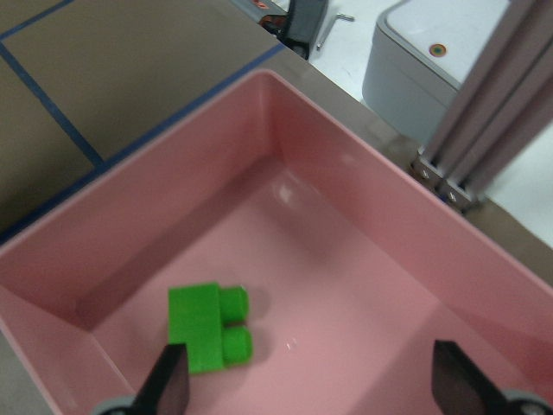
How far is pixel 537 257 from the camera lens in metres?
0.339

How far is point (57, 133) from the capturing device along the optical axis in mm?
408

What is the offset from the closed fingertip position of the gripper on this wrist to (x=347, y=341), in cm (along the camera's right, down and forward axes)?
(4.1, 4.7, 15.3)

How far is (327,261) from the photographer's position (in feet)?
1.114

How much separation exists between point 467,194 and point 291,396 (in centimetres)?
21.6

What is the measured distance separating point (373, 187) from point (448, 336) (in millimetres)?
134

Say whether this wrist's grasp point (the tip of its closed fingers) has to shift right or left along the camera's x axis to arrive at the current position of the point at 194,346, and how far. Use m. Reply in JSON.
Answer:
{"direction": "left", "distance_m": 0.073}

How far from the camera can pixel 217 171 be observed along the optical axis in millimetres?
349

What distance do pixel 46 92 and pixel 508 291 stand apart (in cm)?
47.2

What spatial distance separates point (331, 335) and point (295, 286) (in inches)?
1.88

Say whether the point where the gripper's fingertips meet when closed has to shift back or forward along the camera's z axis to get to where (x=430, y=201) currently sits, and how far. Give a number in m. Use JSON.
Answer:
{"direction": "forward", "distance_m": 0.094}

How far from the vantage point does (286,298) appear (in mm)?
328

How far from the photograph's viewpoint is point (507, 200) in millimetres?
460

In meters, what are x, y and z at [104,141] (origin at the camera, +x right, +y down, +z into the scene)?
(-0.179, -0.064, 0.402)

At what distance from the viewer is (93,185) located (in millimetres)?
260

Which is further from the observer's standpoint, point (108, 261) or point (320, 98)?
point (320, 98)

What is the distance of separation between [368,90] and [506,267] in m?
0.298

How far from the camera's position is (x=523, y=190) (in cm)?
46.5

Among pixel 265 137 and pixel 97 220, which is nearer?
pixel 97 220

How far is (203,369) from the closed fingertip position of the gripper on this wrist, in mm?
150

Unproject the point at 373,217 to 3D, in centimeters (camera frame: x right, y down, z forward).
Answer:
(7.4, 1.0, 32.0)

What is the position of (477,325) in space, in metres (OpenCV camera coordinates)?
(0.150, 0.093, 0.305)

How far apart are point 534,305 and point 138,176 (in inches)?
10.60

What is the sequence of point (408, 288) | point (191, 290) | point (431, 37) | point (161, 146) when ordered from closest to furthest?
1. point (161, 146)
2. point (191, 290)
3. point (408, 288)
4. point (431, 37)

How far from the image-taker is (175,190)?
1.059 ft

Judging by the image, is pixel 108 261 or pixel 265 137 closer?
pixel 108 261

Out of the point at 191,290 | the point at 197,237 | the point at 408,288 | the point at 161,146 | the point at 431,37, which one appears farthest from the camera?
the point at 431,37
